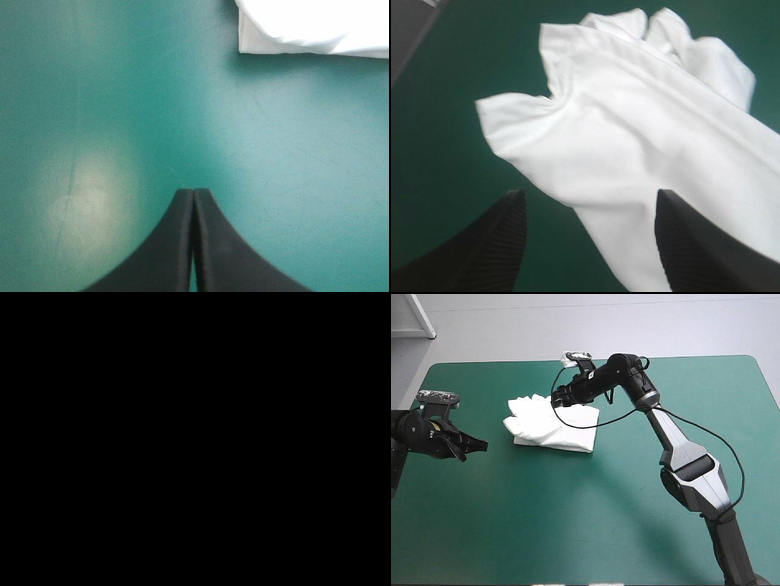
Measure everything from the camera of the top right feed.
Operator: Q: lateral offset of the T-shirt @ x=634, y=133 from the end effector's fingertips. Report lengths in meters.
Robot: right 0.043 m
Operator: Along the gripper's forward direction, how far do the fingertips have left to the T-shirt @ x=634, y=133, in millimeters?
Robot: 150 mm
